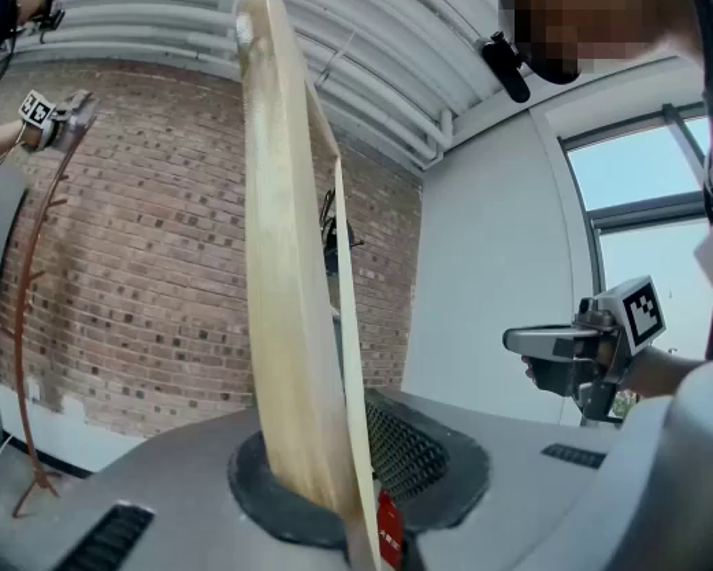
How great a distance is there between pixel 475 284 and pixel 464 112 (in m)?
1.447

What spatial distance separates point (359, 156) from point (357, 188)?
0.957 ft

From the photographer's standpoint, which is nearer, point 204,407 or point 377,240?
point 204,407

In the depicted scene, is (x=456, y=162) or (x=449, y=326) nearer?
(x=449, y=326)

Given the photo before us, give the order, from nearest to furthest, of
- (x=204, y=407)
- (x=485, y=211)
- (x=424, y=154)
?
(x=204, y=407) → (x=485, y=211) → (x=424, y=154)

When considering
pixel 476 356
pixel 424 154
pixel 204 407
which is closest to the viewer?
pixel 204 407

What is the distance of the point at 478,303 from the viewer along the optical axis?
1.162 m

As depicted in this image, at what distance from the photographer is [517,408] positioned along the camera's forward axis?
0.800 metres

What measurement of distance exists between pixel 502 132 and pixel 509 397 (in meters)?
1.816

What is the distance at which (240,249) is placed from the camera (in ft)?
3.178

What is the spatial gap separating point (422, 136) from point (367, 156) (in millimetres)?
474

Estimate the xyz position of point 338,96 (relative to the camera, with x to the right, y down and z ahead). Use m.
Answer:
(-0.110, -1.240, 1.073)

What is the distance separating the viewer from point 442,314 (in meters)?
1.361

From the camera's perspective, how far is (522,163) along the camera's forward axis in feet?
3.416

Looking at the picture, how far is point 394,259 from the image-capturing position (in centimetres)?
152.7

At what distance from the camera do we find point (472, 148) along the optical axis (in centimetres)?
140.0

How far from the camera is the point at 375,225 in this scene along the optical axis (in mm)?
1456

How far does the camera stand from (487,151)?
1279 mm

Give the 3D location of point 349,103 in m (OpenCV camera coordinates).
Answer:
(-0.040, -1.213, 1.113)

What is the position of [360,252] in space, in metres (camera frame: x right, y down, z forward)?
(0.028, -0.220, 1.365)

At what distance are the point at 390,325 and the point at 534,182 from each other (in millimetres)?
1341

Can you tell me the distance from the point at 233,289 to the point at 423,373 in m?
1.311

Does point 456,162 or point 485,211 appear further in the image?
point 456,162
